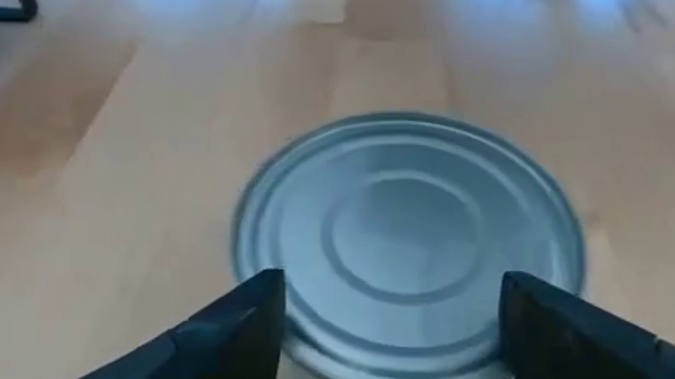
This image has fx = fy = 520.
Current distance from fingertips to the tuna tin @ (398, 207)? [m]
0.03 m
